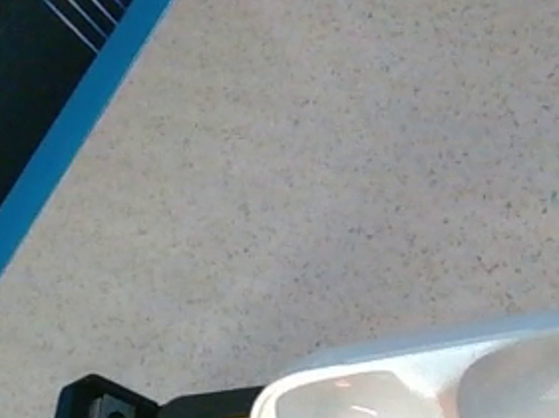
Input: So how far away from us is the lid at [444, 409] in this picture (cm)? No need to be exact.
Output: About 11 centimeters.
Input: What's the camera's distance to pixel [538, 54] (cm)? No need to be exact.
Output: About 52 centimeters.
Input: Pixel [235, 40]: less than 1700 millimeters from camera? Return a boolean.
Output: True
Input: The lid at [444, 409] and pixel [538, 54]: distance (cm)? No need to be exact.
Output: About 46 centimeters.
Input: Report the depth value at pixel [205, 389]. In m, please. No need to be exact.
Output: About 0.51 meters.
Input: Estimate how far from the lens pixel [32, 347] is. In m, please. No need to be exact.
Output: About 0.61 meters.
